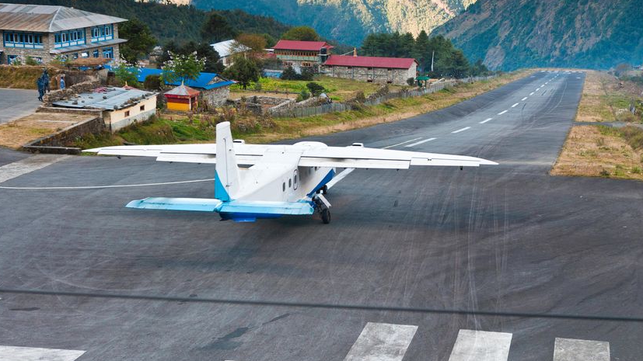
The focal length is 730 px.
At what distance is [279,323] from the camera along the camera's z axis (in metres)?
22.6

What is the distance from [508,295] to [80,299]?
47.1ft

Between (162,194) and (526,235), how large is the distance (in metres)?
17.9

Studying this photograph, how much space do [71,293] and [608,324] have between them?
57.2 feet

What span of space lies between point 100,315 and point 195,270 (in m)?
4.55

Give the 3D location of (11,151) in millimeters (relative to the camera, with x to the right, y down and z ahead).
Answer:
(-18664, -1731, 44069)

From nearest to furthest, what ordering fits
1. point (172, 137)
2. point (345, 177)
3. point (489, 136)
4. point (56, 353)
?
point (56, 353), point (345, 177), point (172, 137), point (489, 136)

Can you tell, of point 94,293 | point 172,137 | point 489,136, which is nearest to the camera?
point 94,293

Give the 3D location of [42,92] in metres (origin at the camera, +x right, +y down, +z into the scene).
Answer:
(-22.30, -7.02, 58.50)

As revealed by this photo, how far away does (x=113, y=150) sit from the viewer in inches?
1350

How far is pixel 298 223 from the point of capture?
32.6 m

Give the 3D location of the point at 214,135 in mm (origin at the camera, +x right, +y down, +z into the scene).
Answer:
(-8786, -3693, 59877)

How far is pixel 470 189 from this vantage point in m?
40.5

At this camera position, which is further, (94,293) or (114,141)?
(114,141)

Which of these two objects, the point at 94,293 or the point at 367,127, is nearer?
the point at 94,293

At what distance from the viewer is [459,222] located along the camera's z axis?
33612mm

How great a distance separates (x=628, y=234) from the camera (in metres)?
32.2

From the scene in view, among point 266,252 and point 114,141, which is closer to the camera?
point 266,252

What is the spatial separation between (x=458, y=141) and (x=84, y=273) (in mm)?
43631

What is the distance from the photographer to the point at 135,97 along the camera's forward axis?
5426 centimetres

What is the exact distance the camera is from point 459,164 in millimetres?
31506

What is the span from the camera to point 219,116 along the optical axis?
65193 millimetres

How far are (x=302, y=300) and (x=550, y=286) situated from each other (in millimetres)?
8855
